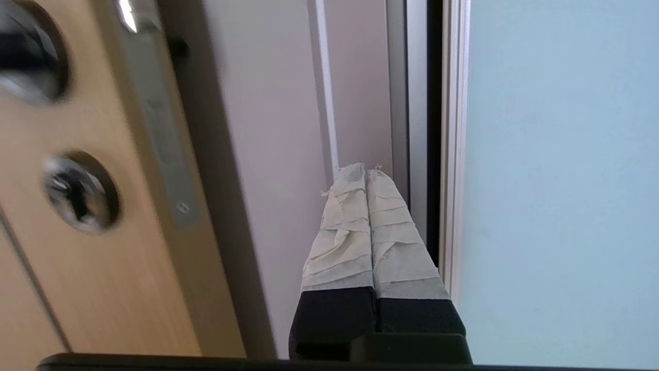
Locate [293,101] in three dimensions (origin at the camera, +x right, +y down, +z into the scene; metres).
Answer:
(-0.030, -0.068, 0.260)

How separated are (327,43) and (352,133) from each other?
0.219ft

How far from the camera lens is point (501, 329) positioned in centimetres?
28.9

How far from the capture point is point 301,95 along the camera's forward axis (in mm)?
255

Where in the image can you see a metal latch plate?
(159, 134)

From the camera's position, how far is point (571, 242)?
0.801ft

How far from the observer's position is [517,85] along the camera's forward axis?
0.21 m

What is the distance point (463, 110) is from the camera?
21.9cm

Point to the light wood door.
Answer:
(77,288)

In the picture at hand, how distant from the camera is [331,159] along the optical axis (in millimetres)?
269

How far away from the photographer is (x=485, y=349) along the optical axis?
0.29 meters

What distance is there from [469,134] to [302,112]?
12.3 centimetres

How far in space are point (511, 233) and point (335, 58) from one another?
0.18 meters

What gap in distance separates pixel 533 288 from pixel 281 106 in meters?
0.25

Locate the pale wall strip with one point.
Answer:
[278,129]

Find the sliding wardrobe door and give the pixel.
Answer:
[561,170]

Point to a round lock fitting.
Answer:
(79, 193)

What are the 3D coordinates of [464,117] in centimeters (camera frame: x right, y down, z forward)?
(8.8, -4.8, 22.1)

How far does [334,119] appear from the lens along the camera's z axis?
256 millimetres
